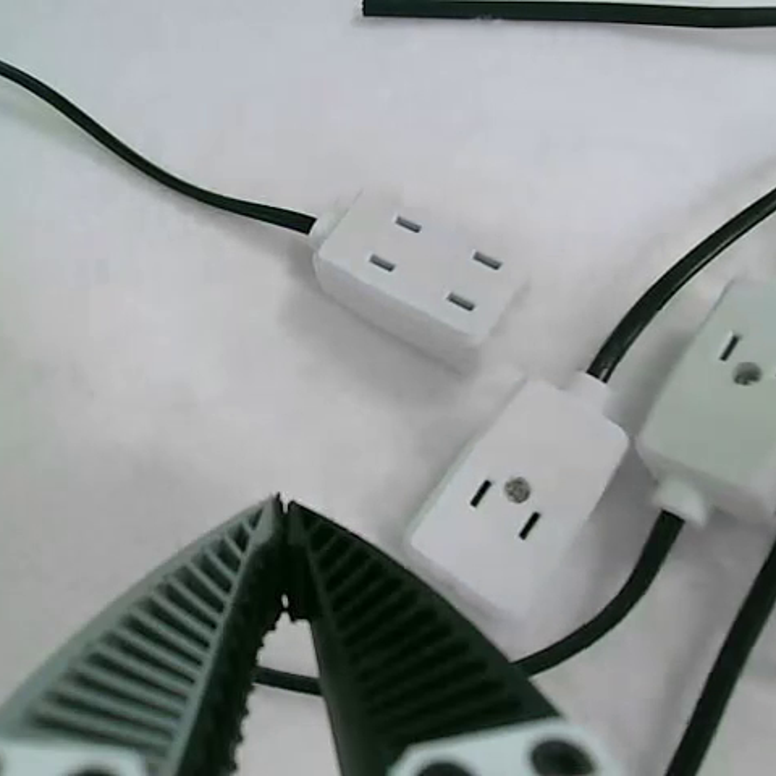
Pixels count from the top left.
Input: What distance separates the grounded socket @ (516, 495) from the camera (millimetres)? Leave out the unit.
Output: 141
Input: From this vantage point, how far off is the four-slot socket @ (421, 274) (millimetres)? Leave out the unit.
Output: 155
Input: Planning a pinch grasp on the four-slot socket @ (421, 274): how wide is it (millimetres)? Leave out the unit.
Output: 25
